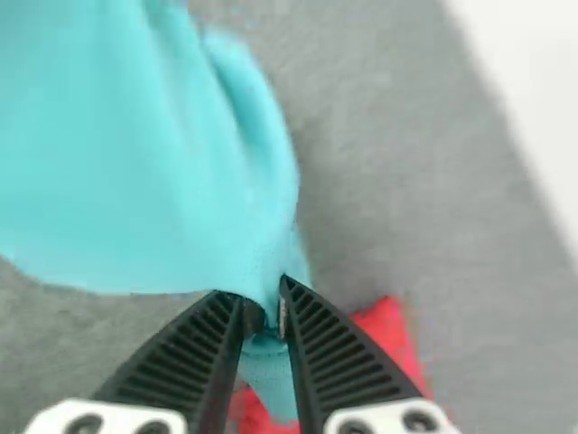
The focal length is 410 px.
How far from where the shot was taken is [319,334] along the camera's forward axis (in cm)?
10.7

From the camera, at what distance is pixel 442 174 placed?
0.402 m

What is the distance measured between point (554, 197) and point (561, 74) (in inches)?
5.54

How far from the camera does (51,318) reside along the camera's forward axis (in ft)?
0.889

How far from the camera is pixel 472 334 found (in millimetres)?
428

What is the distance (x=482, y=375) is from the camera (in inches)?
17.17

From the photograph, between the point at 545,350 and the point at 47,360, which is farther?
the point at 545,350

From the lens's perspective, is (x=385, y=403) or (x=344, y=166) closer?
(x=385, y=403)

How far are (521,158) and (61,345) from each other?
462 mm

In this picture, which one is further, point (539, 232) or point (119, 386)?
point (539, 232)

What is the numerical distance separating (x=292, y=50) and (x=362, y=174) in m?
0.120

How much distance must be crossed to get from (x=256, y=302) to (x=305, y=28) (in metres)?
0.277

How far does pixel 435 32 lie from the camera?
0.387 m

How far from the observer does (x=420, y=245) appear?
0.395 meters

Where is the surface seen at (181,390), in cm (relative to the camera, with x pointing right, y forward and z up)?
(-2.3, 8.3, -3.5)

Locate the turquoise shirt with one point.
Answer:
[136,154]

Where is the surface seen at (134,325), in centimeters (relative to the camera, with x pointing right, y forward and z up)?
(-11.7, 29.2, -7.7)

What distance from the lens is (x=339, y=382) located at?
8.8 centimetres

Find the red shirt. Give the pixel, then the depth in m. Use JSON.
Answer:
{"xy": [384, 335], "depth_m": 0.357}
